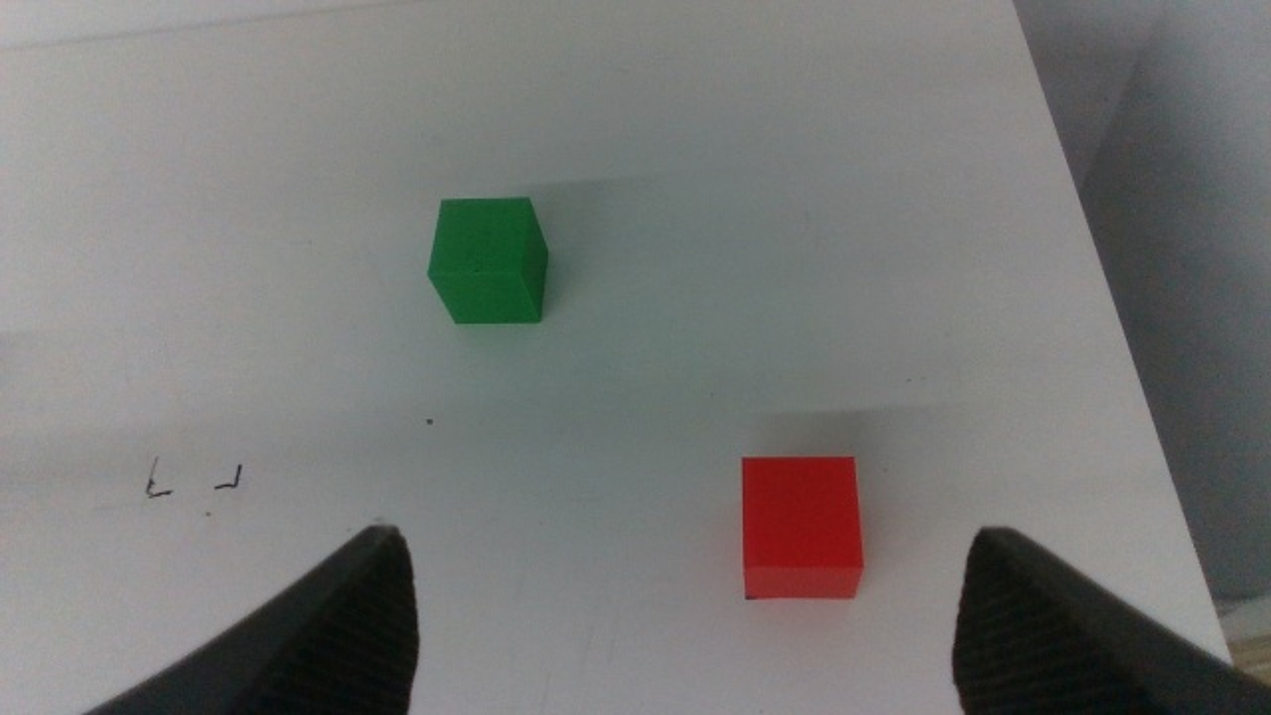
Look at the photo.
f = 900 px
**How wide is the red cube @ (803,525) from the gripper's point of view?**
Just about 4.8 cm.

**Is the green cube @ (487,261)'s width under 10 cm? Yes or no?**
Yes

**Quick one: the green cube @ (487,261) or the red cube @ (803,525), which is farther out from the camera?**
The green cube is the more distant one.

